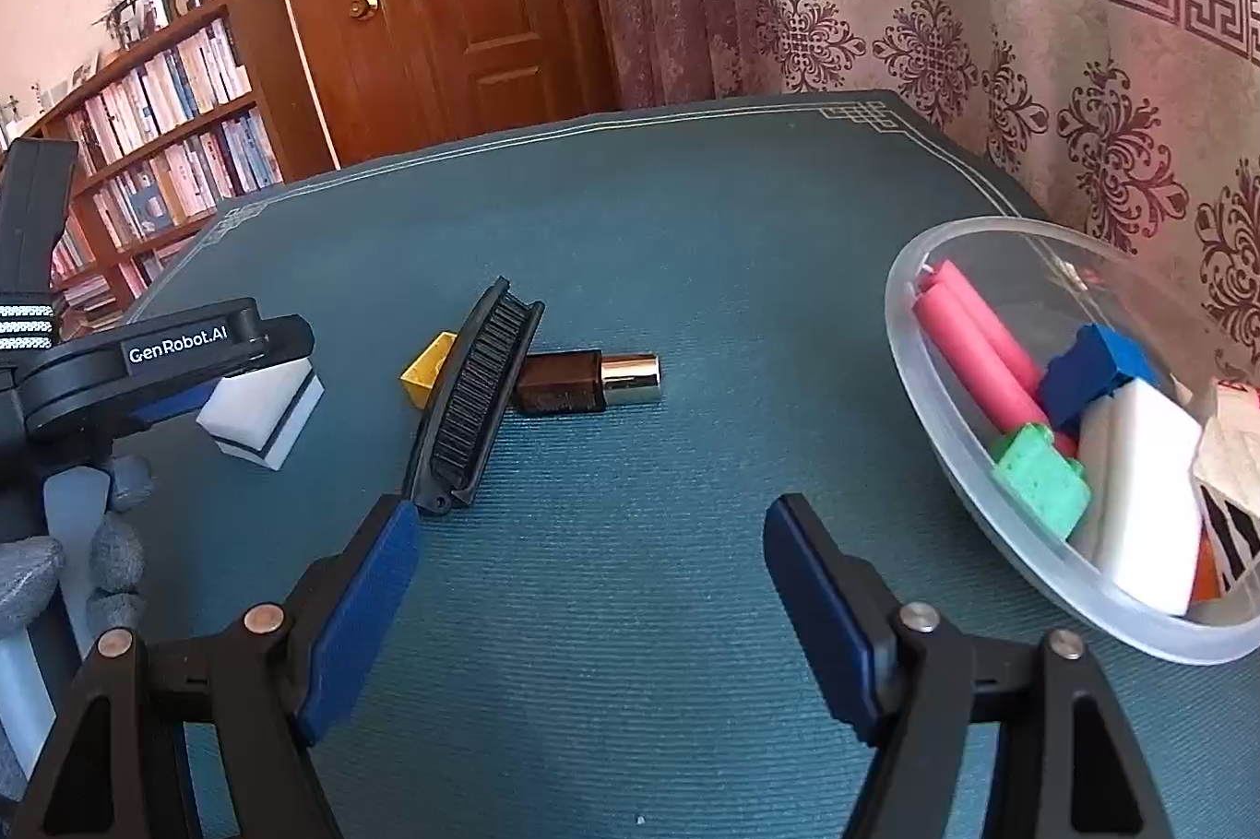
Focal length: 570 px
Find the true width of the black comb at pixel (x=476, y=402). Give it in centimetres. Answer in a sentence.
To fit around the black comb at pixel (x=476, y=402), the fingers should spread 2.8 cm.
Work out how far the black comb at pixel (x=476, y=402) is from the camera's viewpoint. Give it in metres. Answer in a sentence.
The black comb at pixel (x=476, y=402) sits 0.214 m from the camera.
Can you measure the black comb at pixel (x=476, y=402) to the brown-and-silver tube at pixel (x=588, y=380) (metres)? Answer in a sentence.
The estimated distance from the brown-and-silver tube at pixel (x=588, y=380) to the black comb at pixel (x=476, y=402) is 0.044 m.
